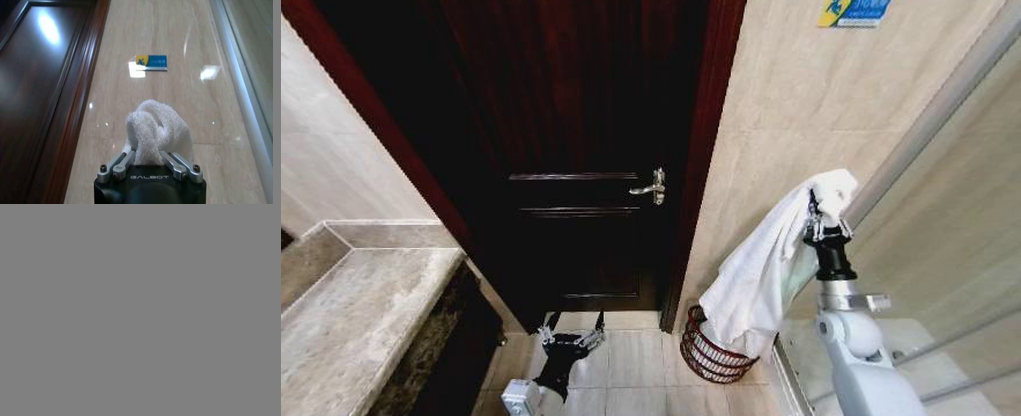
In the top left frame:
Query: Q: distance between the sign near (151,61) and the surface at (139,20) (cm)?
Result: 21
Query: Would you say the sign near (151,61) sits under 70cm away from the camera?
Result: yes
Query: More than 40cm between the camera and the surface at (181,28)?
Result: yes
